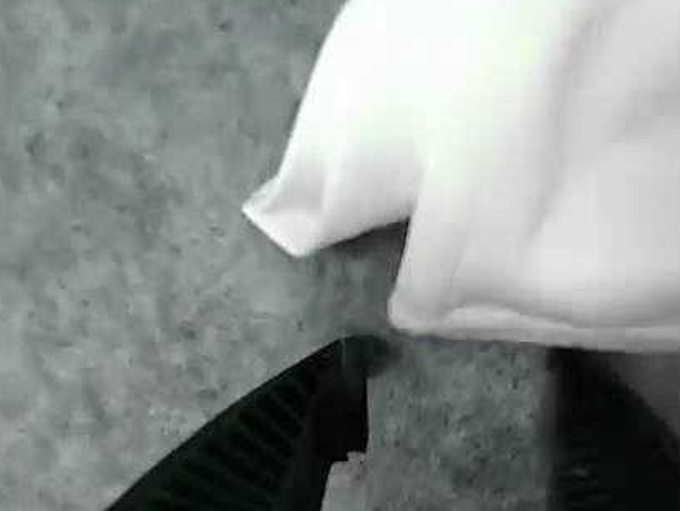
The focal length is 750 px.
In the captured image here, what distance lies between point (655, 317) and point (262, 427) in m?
0.057

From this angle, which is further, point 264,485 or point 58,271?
point 58,271

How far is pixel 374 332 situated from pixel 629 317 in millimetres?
41

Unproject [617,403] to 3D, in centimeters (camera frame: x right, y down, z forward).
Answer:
(4.0, 2.2, 10.8)

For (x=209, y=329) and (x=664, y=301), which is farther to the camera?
(x=209, y=329)

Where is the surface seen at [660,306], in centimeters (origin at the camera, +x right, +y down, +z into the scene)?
(4.3, 0.7, 10.0)

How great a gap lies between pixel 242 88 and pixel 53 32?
0.089 feet

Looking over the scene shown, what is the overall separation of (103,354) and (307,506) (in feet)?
0.143

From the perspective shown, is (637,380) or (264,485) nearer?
(264,485)

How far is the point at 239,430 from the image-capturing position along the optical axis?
0.106 metres

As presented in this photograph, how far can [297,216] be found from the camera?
0.113 m

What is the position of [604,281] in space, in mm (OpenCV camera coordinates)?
(35, 3, 99)

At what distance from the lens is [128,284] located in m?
0.122

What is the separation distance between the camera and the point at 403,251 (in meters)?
0.119

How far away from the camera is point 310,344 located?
0.125 metres

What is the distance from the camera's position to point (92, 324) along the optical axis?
0.125 metres

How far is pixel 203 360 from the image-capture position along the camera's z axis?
12.7 cm

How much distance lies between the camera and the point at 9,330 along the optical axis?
12.6cm

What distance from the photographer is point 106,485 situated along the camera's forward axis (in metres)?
0.136

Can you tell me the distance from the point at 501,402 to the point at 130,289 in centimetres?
6.4

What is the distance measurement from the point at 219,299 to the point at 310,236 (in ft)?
0.066
